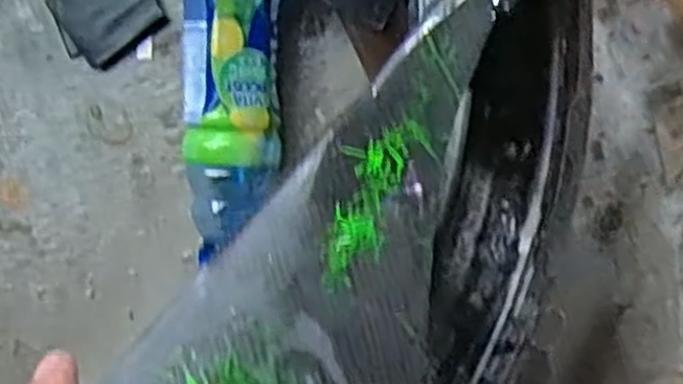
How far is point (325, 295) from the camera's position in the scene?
0.232m

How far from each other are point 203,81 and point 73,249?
172 mm

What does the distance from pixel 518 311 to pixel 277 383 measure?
115 millimetres

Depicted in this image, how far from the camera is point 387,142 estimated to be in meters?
0.242

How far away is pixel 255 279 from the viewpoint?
232mm

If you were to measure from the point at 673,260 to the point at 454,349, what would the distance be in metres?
0.292

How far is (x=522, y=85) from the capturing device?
0.973 ft

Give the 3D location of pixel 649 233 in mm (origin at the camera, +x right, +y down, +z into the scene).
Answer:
(201, 27, 536)

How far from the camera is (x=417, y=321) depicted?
0.245 metres

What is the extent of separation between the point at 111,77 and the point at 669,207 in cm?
39.2

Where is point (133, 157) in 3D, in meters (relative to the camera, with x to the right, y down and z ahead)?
(-0.150, -0.025, 0.570)

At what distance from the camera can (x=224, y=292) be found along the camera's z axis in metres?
0.233

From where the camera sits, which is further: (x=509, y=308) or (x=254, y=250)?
(x=509, y=308)

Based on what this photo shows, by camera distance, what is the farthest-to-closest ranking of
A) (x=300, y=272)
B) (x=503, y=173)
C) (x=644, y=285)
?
(x=644, y=285), (x=503, y=173), (x=300, y=272)

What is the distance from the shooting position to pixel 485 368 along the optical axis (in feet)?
1.007

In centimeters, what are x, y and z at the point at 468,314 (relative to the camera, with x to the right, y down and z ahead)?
(4.7, 4.5, 30.0)

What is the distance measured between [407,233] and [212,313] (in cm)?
6.3

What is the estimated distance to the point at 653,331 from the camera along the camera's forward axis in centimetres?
53.8

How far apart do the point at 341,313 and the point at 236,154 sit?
285mm

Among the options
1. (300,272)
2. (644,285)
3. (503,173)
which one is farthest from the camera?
(644,285)

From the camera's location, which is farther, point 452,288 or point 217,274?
point 452,288

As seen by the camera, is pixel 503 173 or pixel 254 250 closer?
pixel 254 250

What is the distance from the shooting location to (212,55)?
495 millimetres
